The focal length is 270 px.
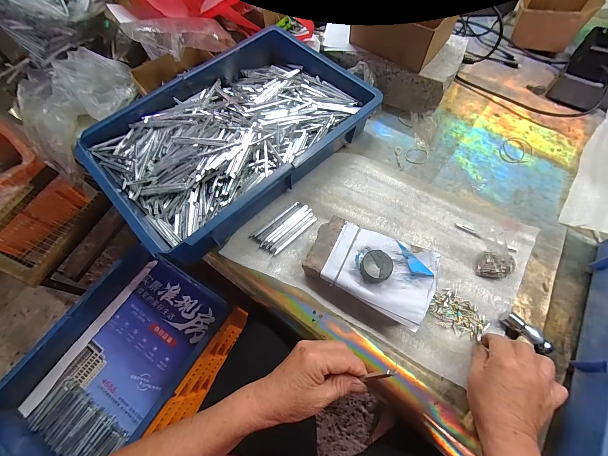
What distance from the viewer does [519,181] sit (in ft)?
1.51

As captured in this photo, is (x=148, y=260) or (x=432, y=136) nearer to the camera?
(x=432, y=136)

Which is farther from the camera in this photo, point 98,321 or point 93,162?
point 98,321

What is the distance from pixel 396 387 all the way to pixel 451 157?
1.254 ft

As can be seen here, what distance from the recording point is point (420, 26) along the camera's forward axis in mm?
414

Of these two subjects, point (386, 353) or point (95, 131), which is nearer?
point (386, 353)

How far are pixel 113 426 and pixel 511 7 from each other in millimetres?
1231

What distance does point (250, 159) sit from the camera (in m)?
0.44

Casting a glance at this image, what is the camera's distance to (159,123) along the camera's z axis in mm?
453

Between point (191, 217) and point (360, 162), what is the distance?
0.29m

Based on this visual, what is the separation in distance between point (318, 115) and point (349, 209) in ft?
0.57

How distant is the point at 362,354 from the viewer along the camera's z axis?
0.37 meters

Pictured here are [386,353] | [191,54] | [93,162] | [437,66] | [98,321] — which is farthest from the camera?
[98,321]

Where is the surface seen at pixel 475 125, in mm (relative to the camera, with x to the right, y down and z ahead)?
(321, -192, 512)

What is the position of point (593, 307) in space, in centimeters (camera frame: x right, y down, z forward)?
(37.6, 10.4, 35.7)

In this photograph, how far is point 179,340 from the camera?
2.002 ft

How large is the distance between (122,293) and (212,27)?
600 millimetres

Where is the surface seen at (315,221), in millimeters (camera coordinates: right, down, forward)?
(18, -11, 441)

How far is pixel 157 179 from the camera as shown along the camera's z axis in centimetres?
42.8

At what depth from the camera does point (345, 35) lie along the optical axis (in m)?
0.49

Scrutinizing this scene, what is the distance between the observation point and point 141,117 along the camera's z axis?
0.45 metres

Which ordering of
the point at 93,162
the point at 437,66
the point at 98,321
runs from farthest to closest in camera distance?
the point at 98,321 → the point at 437,66 → the point at 93,162

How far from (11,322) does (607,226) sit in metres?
1.40
